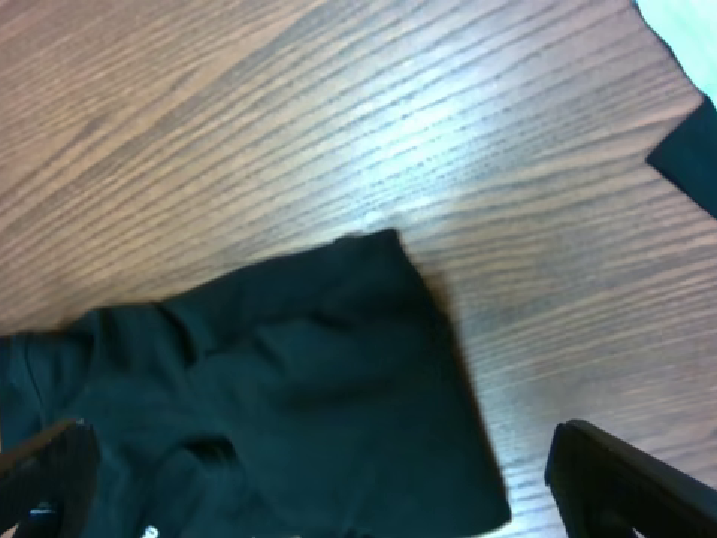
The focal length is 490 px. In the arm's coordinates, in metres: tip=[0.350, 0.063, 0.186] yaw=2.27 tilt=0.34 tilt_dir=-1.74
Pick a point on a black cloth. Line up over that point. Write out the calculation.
Black cloth: pixel (701, 157)
Spot straight below the gripper: (396, 280)
Offset right in the image ≈ 0.145 m
Offset up in the image ≈ 0.064 m
Image right, in the arm's axes = (cos(yaw), sin(yaw)) = (cos(2.27), sin(2.27)) = (-0.644, 0.765)
Image up, in the arm's axes = (-sin(yaw), cos(yaw)) = (-0.765, -0.644)
Move = offset right · image right + offset up · image up = 0.145 · (-0.644, 0.765) + 0.064 · (-0.765, -0.644) = (-0.142, 0.070) m
Target = tip + move = (0.350, 0.063) + (-0.142, 0.070) = (0.208, 0.133) m
Length of the move = √((-0.142)² + 0.070²) = 0.158 m
Lined up already (within 0.02 m)? 0.158 ≥ 0.02, so no
